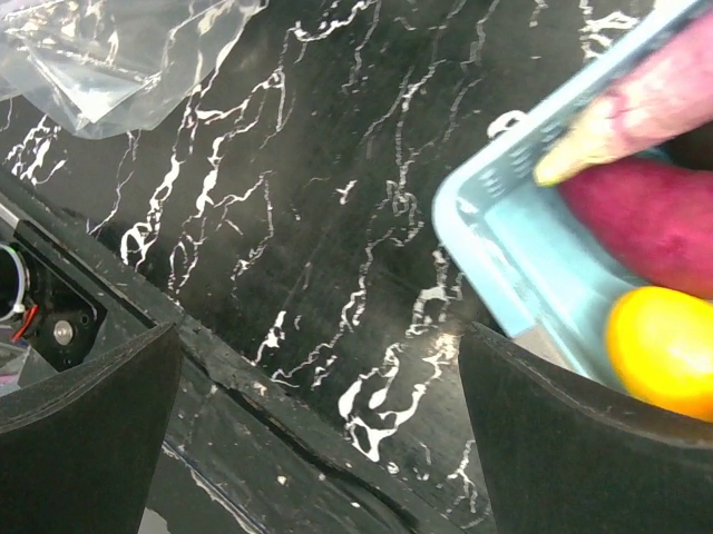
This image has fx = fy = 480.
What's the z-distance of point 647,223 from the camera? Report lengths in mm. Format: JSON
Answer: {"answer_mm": 205}
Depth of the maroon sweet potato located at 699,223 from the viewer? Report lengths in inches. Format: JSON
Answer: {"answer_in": 7.7}
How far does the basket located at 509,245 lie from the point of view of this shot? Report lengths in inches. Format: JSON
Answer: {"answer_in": 10.4}
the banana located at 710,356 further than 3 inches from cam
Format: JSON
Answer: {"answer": true}
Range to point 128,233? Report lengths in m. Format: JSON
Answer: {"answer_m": 0.357}
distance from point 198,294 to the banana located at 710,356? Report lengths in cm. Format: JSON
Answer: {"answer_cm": 28.7}
